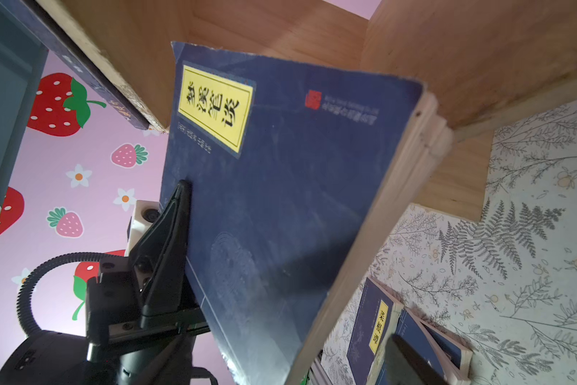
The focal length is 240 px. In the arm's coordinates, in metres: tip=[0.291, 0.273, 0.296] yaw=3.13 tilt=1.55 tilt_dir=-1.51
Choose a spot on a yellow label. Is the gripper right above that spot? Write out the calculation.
Yellow label: at (214, 98)
Spot straight below the gripper: (289, 350)
Error right in the picture ≈ 0.056 m (measured in the arm's xy plane; from this camera angle, the point appears left of the landing spot)
Error up in the picture ≈ 0.092 m
Picture right, in the arm's axes = (cos(yaw), sin(yaw)) = (cos(3.13), sin(3.13)) = (-1.000, 0.012)
Picture up, in the arm's axes = (-sin(yaw), cos(yaw)) = (-0.012, -1.000)
Move = error right × picture right + error up × picture up = 0.056 × (-1.000, 0.012) + 0.092 × (-0.012, -1.000) = (-0.057, -0.091) m
Target = tip + move = (0.291, 0.273) + (-0.057, -0.091) = (0.234, 0.182) m
Length of the move = √((-0.057)² + (-0.091)²) = 0.107 m
Lined up (within 0.02 m)? 0.107 ≥ 0.02, so no
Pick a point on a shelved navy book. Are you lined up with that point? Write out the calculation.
Shelved navy book: at (305, 152)
Spot straight below the gripper: (289, 350)
Error right in the picture ≈ 0.064 m
Error up in the picture ≈ 0.028 m
Picture right, in the arm's axes = (cos(yaw), sin(yaw)) = (cos(3.13), sin(3.13)) = (-1.000, 0.012)
Picture up, in the arm's axes = (-sin(yaw), cos(yaw)) = (-0.012, -1.000)
Move = error right × picture right + error up × picture up = 0.064 × (-1.000, 0.012) + 0.028 × (-0.012, -1.000) = (-0.064, -0.027) m
Target = tip + move = (0.291, 0.273) + (-0.064, -0.027) = (0.227, 0.246) m
Length of the move = √((-0.064)² + (-0.027)²) = 0.069 m
Lined up (within 0.02 m)? 0.069 ≥ 0.02, so no
